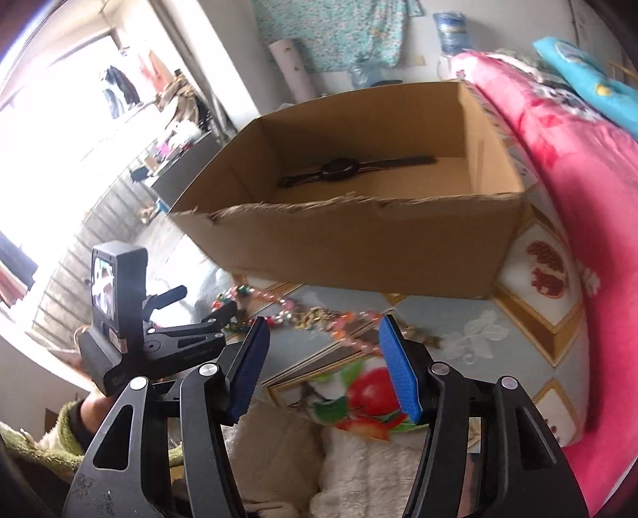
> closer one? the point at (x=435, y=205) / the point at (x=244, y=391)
the point at (x=244, y=391)
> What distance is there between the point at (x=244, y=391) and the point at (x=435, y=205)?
113 millimetres
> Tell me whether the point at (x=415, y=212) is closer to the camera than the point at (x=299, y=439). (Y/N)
Y
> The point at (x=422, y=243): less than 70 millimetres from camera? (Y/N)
N
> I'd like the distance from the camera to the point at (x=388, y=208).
123 millimetres
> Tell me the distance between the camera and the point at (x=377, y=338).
176 millimetres
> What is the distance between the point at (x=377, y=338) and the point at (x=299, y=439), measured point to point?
100 millimetres
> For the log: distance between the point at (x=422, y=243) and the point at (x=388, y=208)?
32 millimetres
